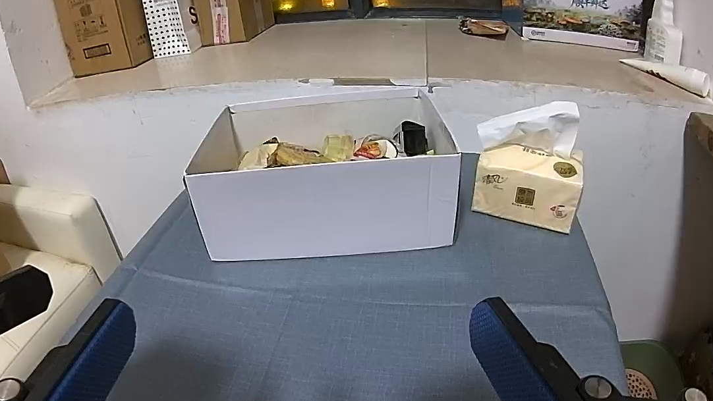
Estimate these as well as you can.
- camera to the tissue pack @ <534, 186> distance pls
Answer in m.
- 0.409 m
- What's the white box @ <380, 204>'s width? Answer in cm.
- 28.1 cm
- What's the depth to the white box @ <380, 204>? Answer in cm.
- 40.9 cm
